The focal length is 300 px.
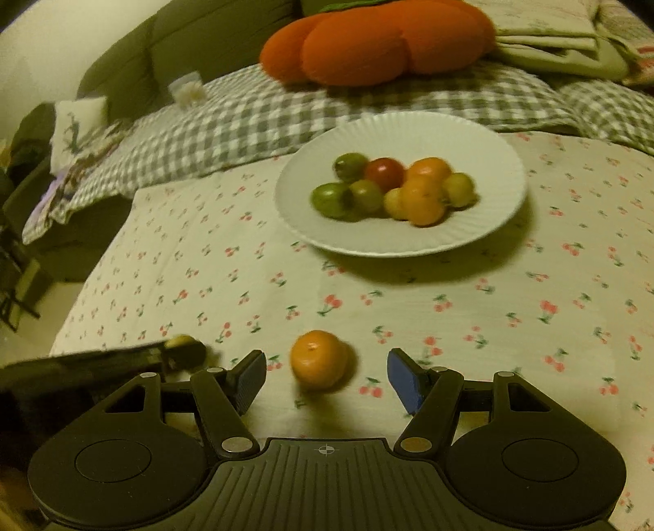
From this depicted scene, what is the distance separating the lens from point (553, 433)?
5.0 centimetres

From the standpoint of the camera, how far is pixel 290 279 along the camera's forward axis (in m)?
0.235

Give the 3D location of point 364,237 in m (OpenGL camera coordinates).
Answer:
(0.026, 0.031, -0.210)

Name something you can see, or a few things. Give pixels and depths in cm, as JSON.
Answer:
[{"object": "white plate", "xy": [482, 135], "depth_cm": 23.4}, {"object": "orange fruit", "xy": [319, 360], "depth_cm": 16.7}]

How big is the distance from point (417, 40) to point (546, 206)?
8.99 inches

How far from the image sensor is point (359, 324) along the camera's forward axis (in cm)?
19.8

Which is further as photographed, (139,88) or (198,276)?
(139,88)

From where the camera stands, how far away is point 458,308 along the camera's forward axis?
0.182 meters

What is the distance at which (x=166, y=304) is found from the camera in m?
0.265

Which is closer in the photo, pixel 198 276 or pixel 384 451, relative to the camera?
pixel 384 451

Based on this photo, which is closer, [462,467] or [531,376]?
[462,467]

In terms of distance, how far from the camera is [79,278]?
93.2cm

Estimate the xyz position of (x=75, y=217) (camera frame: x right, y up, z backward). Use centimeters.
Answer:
(-65.2, 16.8, -57.5)

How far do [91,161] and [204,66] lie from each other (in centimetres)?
45.5

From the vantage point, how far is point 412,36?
0.825 feet

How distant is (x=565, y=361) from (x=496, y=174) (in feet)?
0.506

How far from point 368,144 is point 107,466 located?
320 mm

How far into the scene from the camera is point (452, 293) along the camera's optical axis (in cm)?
19.0
